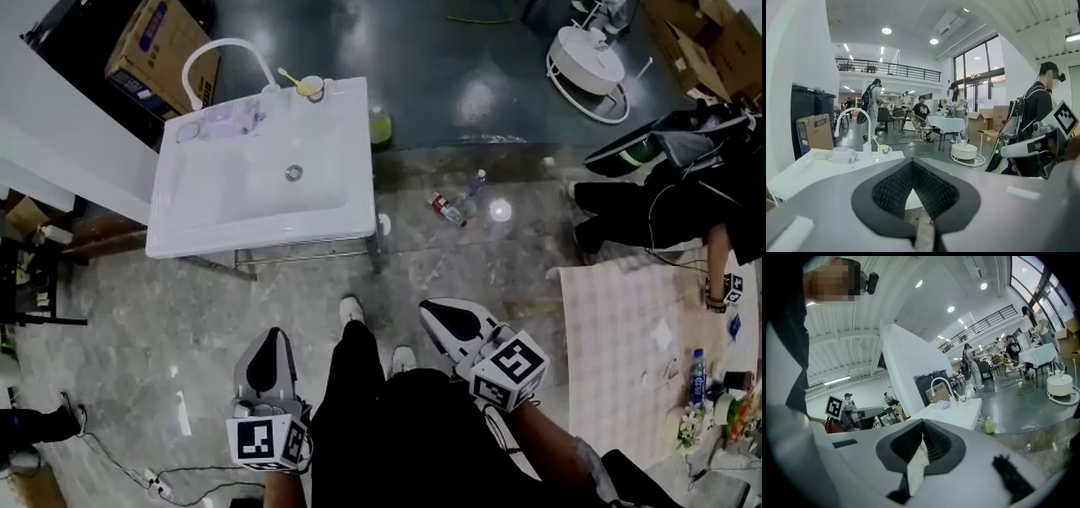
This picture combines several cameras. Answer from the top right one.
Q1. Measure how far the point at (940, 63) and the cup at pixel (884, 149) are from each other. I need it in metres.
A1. roughly 7.87 meters

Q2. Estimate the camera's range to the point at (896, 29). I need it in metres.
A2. roughly 4.48 meters

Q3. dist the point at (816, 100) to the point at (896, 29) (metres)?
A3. roughly 6.13 meters

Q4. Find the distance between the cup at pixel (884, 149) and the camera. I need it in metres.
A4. roughly 0.68 meters

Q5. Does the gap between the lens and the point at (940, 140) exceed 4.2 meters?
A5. no

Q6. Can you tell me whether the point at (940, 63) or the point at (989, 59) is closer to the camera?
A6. the point at (989, 59)

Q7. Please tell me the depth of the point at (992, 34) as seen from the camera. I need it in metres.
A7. roughly 3.34 meters

